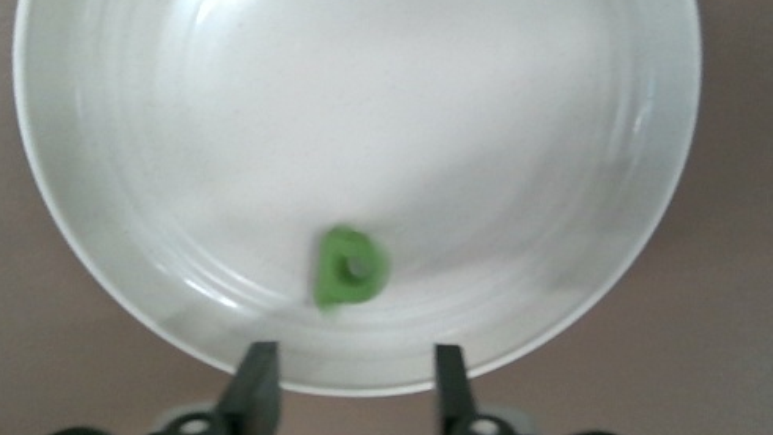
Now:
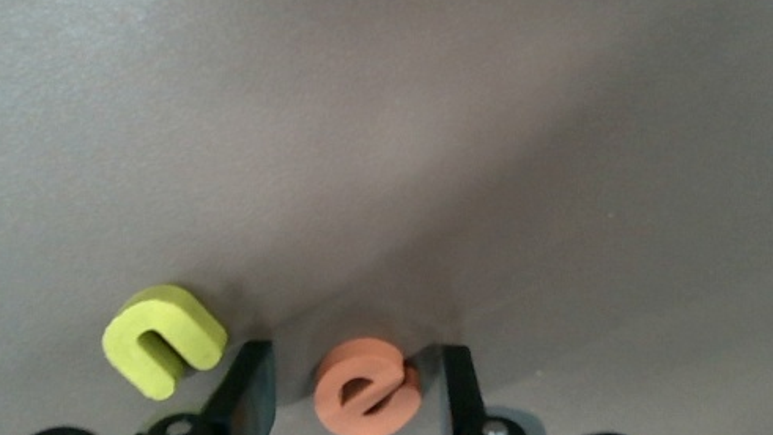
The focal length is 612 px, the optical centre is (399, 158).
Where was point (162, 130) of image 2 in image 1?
out of view
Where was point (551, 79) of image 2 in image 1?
[46, 385]
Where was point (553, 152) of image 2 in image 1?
[49, 420]
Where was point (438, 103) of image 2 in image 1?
out of view
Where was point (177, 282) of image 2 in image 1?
out of view
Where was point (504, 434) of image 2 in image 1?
on the gripper
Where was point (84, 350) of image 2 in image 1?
out of view
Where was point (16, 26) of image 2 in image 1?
out of view
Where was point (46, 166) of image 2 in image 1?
out of view
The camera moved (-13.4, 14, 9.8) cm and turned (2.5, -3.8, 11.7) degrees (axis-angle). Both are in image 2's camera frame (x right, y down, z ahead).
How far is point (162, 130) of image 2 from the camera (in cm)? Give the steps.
Match in image 1: out of view, so can't triangulate
Estimated depth ~ 13.6 cm
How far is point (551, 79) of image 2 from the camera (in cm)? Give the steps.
Match in image 1: (46, 385)
Lens distortion: small
With the camera's turn undone = (46, 385) rotated by (-2.5, 3.8, -11.7) degrees = (146, 470)
Parallax in x = 146 - 551 = -405 px
Pixels from centre = 146 - 399 = -253 px
Depth = (focal length * move right - pixels from centre * move ahead) / parallax = (612 * (-13.4) - (-253) * 9.8) / (-405) = (-8200.8 - (-2479.4)) / (-405) = -5721.4 / (-405) = 14.1 cm
